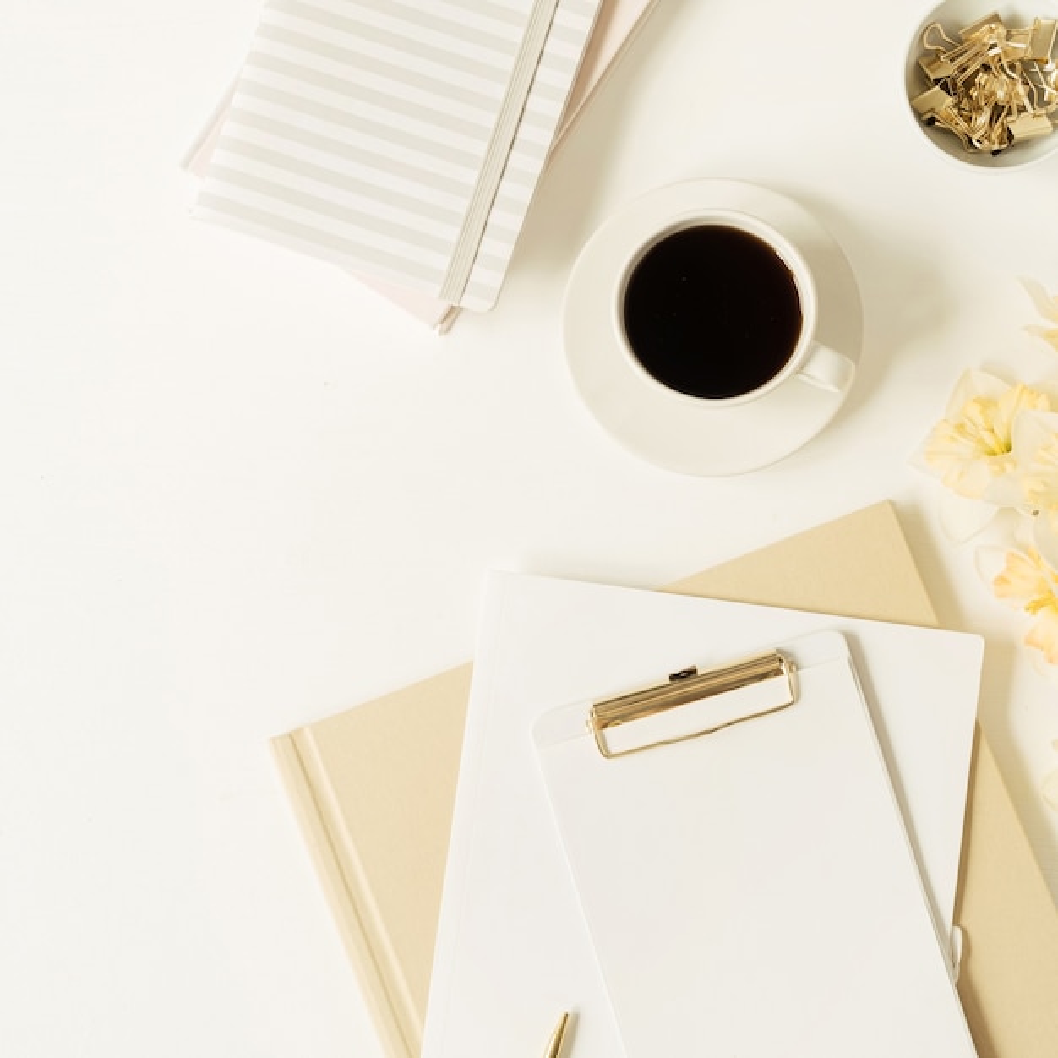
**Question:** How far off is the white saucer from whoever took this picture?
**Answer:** ~795mm

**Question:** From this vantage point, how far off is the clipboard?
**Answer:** ~802mm

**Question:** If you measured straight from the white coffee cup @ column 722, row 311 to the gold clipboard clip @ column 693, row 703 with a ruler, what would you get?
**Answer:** ~194mm

